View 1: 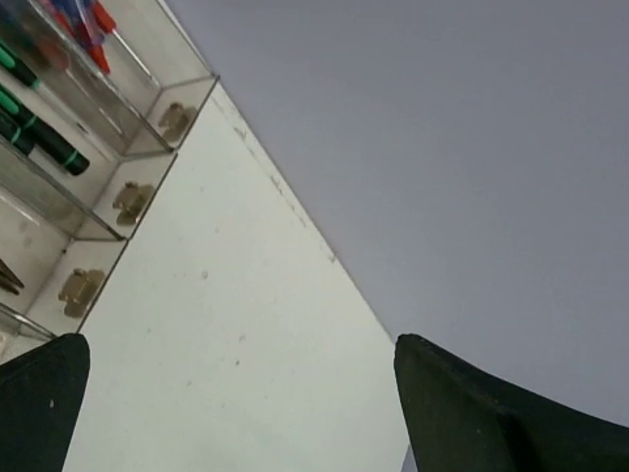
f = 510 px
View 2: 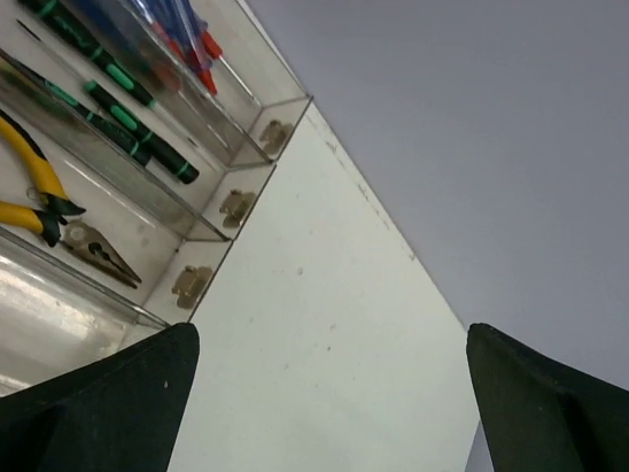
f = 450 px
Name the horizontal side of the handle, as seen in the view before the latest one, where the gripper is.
right
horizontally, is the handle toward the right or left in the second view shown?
left
